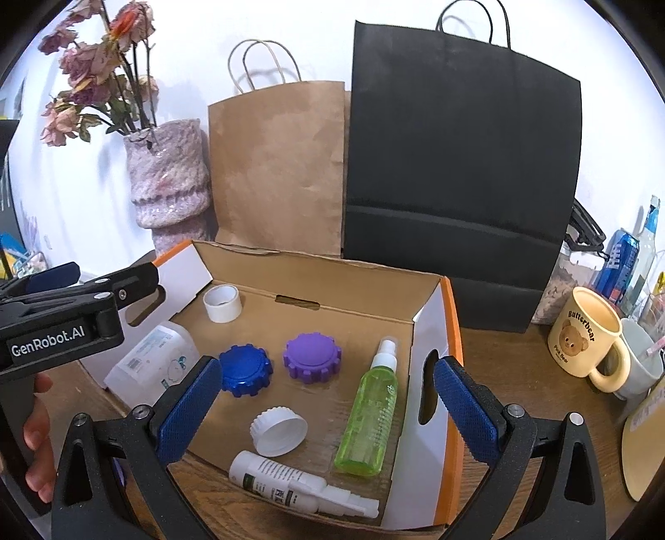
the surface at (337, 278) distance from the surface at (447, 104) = 211 millimetres
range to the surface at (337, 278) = 275 millimetres
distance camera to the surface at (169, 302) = 269 millimetres
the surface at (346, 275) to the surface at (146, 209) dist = 288 millimetres
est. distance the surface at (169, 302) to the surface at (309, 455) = 237 millimetres
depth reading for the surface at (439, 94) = 166 millimetres
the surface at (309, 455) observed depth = 157 millimetres
